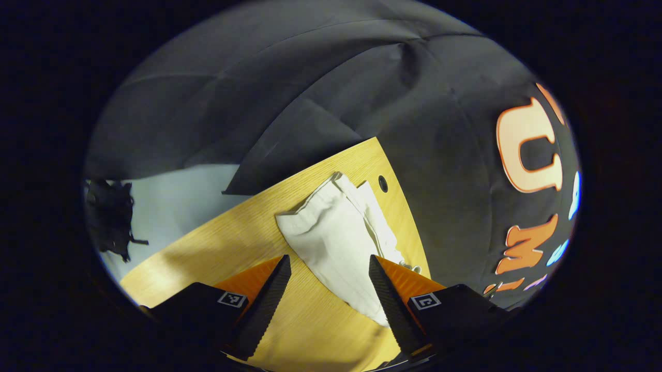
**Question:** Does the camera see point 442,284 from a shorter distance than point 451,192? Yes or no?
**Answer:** No

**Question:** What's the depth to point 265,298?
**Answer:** 7.5 centimetres

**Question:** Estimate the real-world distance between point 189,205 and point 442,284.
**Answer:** 120.5 centimetres

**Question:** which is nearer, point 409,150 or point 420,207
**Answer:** Point 409,150

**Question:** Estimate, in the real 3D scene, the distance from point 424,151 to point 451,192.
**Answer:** 16.1 centimetres

